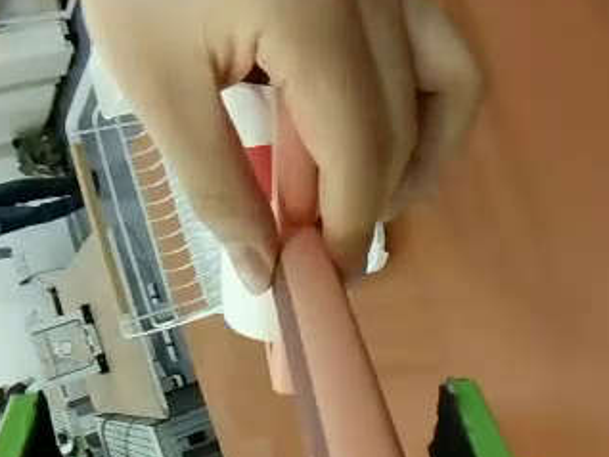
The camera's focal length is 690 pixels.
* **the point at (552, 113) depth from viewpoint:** 41.2 centimetres.
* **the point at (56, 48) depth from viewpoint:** 460.9 centimetres.
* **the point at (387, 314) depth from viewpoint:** 61.1 centimetres.
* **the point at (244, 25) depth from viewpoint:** 18.1 centimetres.
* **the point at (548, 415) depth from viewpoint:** 46.9 centimetres.
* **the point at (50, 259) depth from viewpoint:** 529.9 centimetres.
